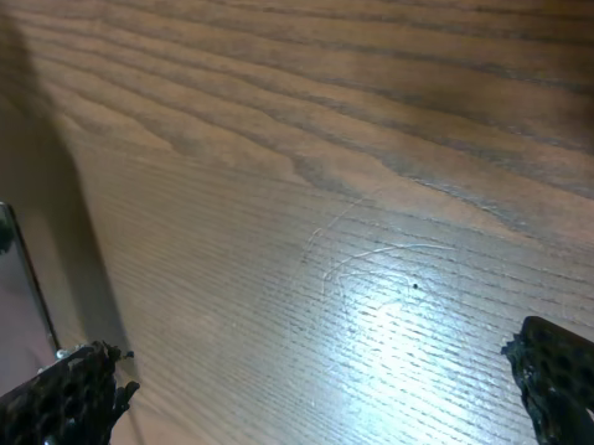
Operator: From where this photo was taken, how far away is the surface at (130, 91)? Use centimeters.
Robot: 24 cm
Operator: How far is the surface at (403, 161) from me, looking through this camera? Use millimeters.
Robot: 166 mm
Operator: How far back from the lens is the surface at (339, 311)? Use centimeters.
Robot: 19 cm
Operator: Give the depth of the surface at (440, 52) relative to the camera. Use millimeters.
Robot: 152 mm
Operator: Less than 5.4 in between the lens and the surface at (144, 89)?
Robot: No
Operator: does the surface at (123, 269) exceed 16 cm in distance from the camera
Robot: Yes
